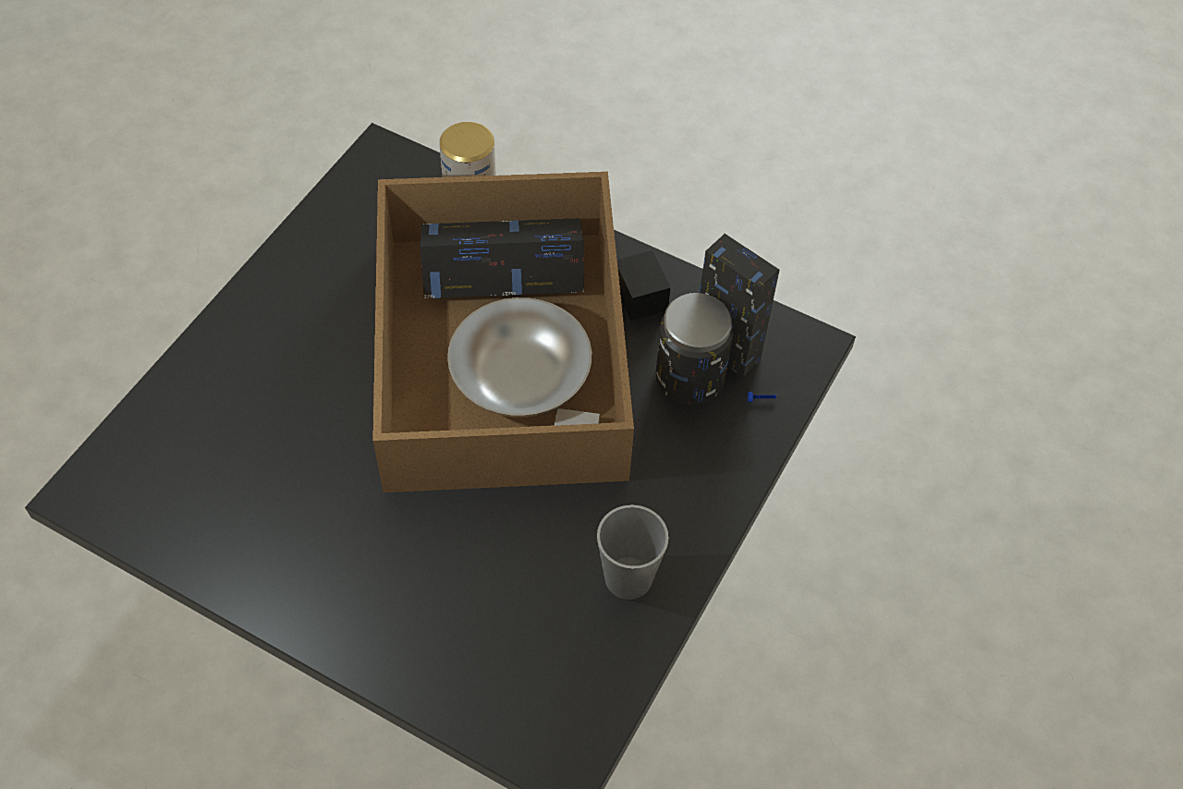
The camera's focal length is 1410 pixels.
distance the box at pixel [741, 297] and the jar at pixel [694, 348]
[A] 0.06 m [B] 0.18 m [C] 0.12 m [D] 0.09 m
D
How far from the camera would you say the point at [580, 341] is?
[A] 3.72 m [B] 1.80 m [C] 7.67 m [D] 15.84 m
B
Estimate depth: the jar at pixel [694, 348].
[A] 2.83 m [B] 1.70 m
B
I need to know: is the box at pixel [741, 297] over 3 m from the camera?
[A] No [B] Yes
A
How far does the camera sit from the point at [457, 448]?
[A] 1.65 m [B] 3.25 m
A
